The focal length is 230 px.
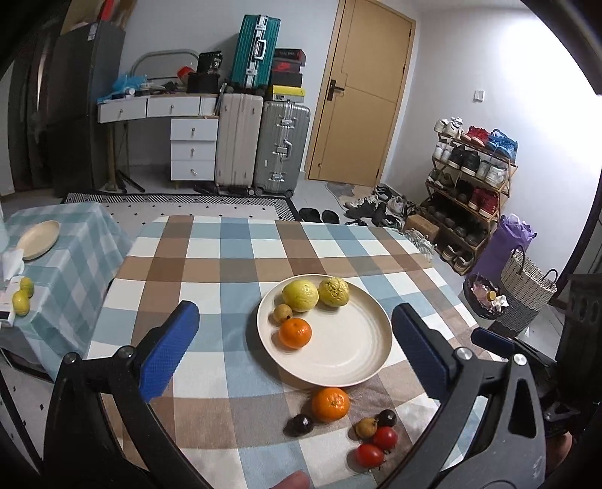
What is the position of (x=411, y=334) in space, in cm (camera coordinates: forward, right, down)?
(8.5, 5.1, 4.3)

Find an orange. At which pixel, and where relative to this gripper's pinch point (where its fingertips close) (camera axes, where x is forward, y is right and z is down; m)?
[295,333], offset (0.140, 0.002, 0.086)

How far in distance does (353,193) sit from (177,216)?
2056mm

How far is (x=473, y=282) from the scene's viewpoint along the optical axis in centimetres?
79.6

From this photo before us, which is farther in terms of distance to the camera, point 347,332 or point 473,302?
point 473,302

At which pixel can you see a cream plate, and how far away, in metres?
(350, 361), 0.277 metres

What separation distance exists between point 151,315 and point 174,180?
1774 millimetres

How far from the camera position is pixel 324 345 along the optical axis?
295 millimetres

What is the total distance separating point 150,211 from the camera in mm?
1345

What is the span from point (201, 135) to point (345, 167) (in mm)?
1586

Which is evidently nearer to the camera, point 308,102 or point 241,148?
point 241,148

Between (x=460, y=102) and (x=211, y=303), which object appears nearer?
(x=211, y=303)

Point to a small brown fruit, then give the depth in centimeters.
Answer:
(282,312), 30.3 centimeters

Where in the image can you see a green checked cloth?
(75, 241)

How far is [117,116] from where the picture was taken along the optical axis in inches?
43.62

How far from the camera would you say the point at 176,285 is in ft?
1.10

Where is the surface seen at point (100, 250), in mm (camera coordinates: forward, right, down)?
(626, -711, 54)

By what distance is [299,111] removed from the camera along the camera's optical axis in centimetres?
149.9

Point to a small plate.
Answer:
[38, 239]

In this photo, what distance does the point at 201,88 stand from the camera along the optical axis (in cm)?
129.7

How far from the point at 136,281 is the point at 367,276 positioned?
1.424ft

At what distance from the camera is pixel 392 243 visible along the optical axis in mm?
592
